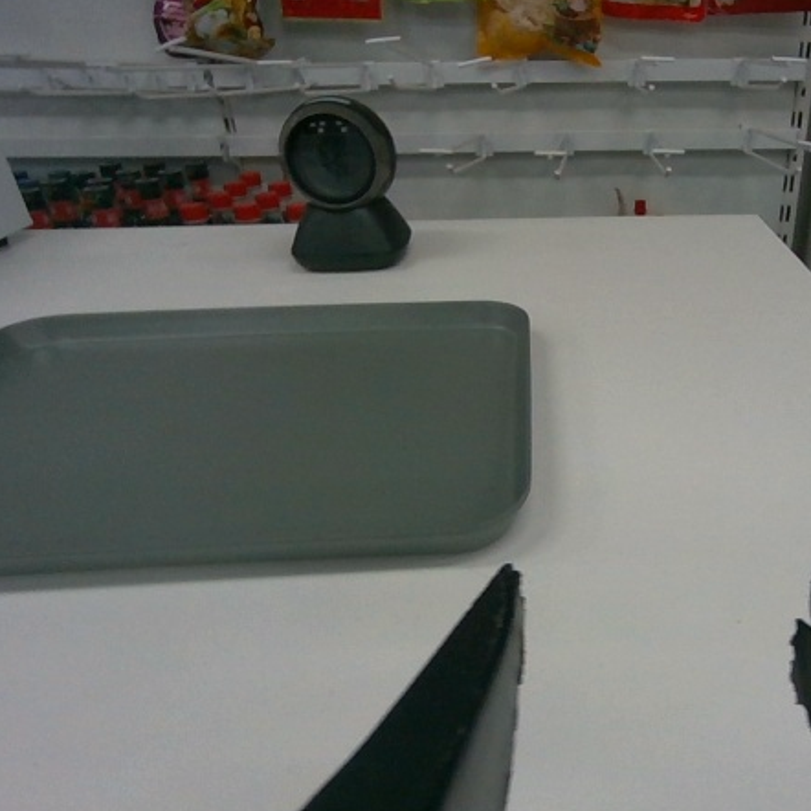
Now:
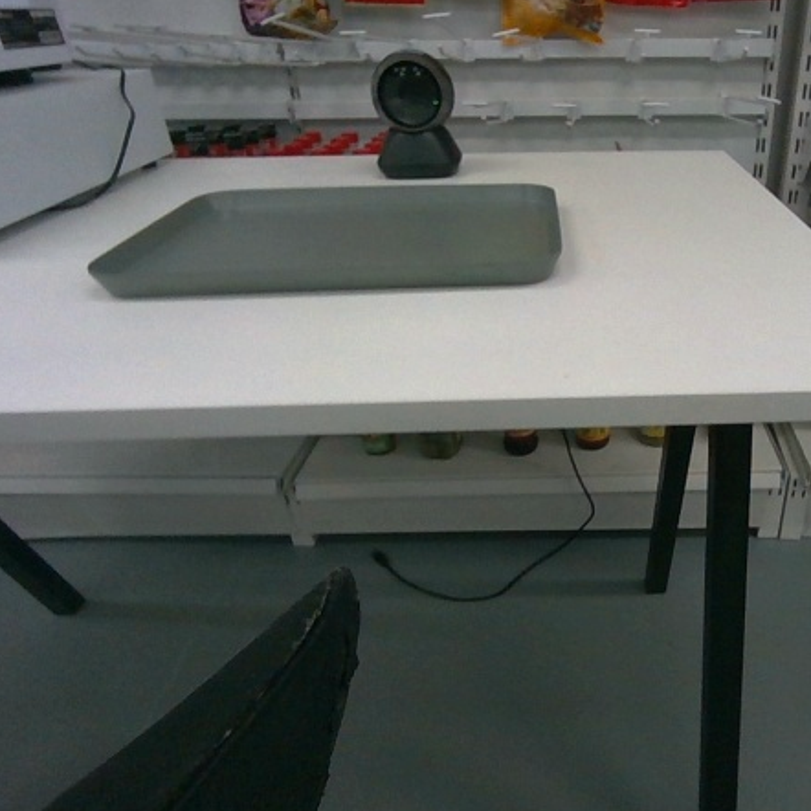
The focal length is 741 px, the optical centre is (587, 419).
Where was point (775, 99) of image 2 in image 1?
[807, 131]
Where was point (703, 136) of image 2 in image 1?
[720, 174]
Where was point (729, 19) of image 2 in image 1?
[753, 34]
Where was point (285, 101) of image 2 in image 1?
[217, 136]
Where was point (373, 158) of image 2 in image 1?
[292, 236]
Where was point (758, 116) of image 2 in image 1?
[787, 151]
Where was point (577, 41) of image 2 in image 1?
[568, 62]
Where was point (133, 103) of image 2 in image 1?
out of view
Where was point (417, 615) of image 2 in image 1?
hidden
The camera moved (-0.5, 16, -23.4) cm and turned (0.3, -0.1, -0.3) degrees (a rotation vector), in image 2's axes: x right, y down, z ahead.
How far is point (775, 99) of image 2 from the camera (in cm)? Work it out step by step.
In image 1: (807, 131)
Lens distortion: small
Without the rotation = (807, 131) rotated by (-0.3, 0.1, 0.3) degrees = (809, 136)
Parallax in y = 136 - 99 = 37 px
Pixels from centre = 136 - 419 = -283 px
Depth = (focal length * move down - pixels from centre * move ahead) / parallax = (741 * 16 - (-283) * (-23.4)) / 37 = (11856 - 6622.2) / 37 = 5233.8 / 37 = 141.5 cm
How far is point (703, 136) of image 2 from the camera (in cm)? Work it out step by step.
In image 1: (720, 174)
Lens distortion: small
Without the rotation = (720, 174) rotated by (-0.3, 0.1, 0.3) degrees = (722, 179)
Parallax in y = 179 - 136 = 43 px
Pixels from centre = 179 - 419 = -240 px
Depth = (focal length * move down - pixels from centre * move ahead) / parallax = (741 * 16 - (-240) * (-23.4)) / 43 = (11856 - 5616) / 43 = 6240 / 43 = 145.1 cm
